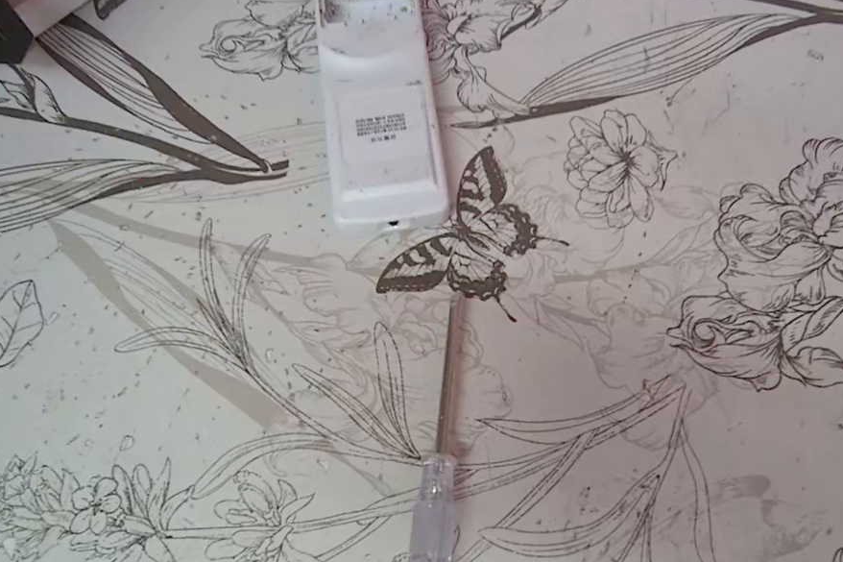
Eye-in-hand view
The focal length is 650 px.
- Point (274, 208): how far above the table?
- 0 mm
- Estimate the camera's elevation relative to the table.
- 278 mm
